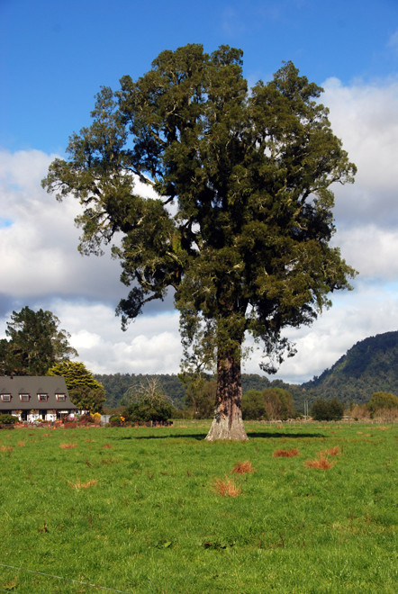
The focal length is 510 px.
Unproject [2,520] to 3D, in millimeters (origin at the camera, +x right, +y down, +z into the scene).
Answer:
(-4290, 4879, 11188)

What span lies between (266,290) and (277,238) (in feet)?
10.1

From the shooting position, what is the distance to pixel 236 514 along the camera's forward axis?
36.7 ft

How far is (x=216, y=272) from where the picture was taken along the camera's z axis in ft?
96.9

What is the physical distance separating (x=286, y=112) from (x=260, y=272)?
399 inches

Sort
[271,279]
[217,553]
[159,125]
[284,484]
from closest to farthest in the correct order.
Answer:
[217,553]
[284,484]
[271,279]
[159,125]

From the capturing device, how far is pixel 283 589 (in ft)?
23.4

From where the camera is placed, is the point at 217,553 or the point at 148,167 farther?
the point at 148,167

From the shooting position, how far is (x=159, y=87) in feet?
114

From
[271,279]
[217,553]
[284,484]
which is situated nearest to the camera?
[217,553]

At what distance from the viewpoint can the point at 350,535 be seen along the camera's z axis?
31.6 feet

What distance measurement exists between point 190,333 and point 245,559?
2109 cm

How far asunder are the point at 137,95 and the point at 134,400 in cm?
4647

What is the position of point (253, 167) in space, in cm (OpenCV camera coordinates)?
(323, -767, 3044)

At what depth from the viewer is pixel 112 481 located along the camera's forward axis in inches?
604

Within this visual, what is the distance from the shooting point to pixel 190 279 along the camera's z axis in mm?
28953

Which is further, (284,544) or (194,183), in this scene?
(194,183)

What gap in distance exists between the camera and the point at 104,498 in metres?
13.0

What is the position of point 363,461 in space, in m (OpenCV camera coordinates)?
(6.41, 6.41, 20.00)

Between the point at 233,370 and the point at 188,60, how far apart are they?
21.2 metres

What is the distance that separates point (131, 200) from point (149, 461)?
17.4 m

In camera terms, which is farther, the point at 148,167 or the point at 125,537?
the point at 148,167

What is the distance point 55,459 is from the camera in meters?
22.3
